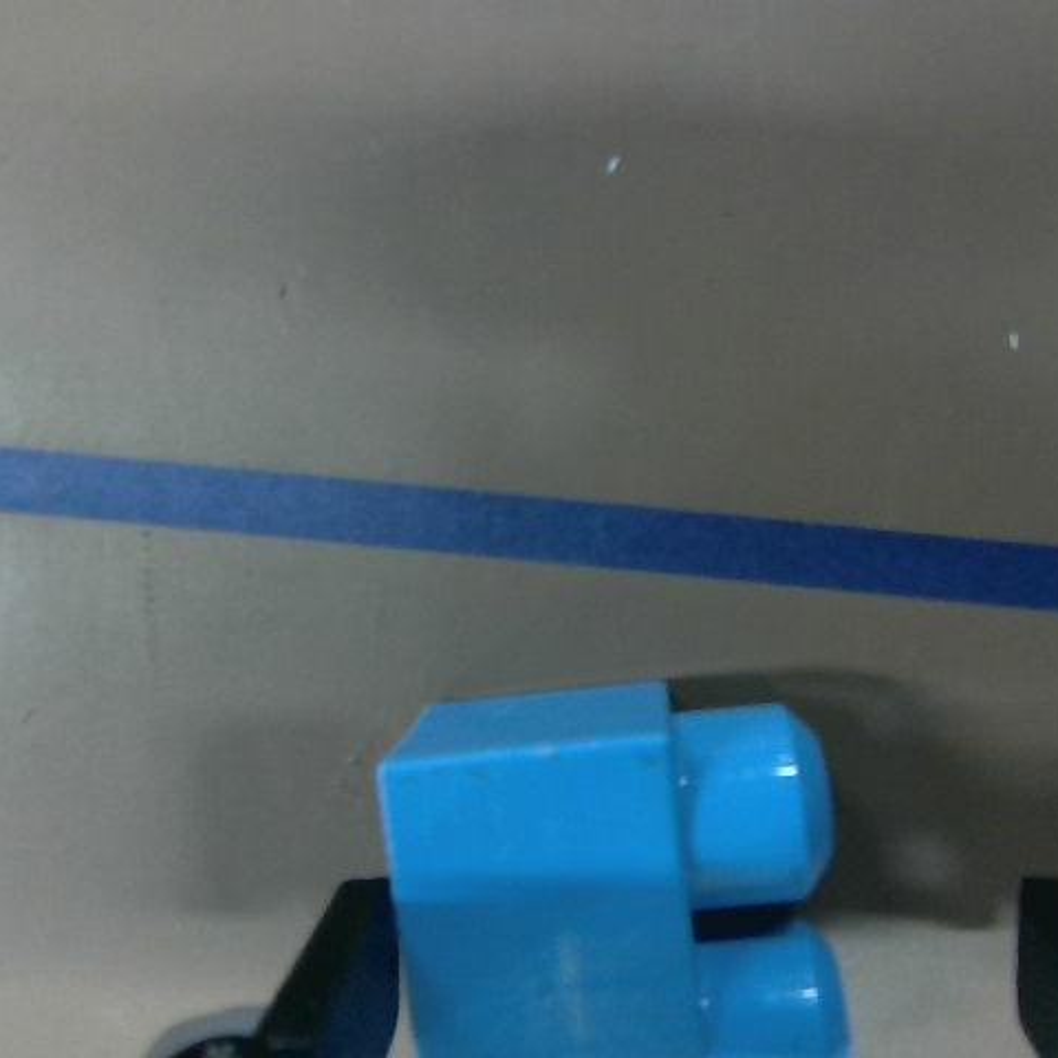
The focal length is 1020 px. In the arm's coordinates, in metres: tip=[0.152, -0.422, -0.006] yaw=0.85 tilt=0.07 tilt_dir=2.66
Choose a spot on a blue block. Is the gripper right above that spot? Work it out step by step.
Blue block: at (565, 827)
Going straight down, the gripper lands at: (715, 899)
Gap right in the picture: about -0.021 m
Gap up in the picture: about 0.022 m
Picture right, in the arm's axes = (cos(yaw), sin(yaw)) = (cos(0.85), sin(0.85)) = (0.660, 0.751)
Picture up, in the arm's axes = (-sin(yaw), cos(yaw)) = (-0.751, 0.660)
Move = gap right * picture right + gap up * picture up = -0.021 * (0.660, 0.751) + 0.022 * (-0.751, 0.660) = (-0.030, -0.001) m
New position = tip + move = (0.152, -0.422) + (-0.030, -0.001) = (0.122, -0.423) m
Length of the move = sqrt((-0.030)^2 + (-0.001)^2) = 0.030 m
Lined up (within 0.02 m)? 0.030 >= 0.02, so no
